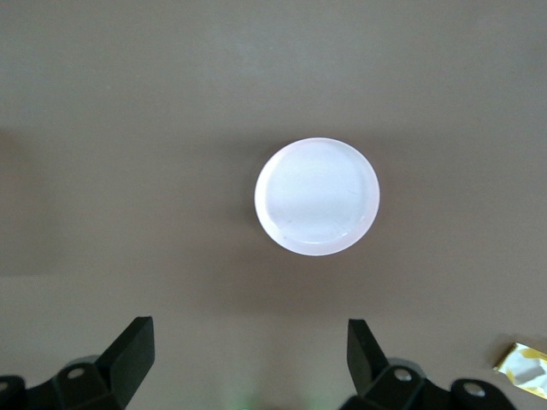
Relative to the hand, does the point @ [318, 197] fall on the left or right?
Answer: right
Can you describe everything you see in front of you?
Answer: I see a round, white, plate-like object lying on a plain greyish-beige surface. The two black fingers of my gripper reach in from the bottom edge. Near the right edge there is also part of a small white and yellow item, cut off by the frame.
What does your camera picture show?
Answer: It shows a round white object like a dish on a plain greyish surface, with my black gripper fingers at the bottom and a small white and yellow item partly visible at the right edge.
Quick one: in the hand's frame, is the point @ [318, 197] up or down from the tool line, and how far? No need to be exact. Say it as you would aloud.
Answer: up: thirty-three millimetres
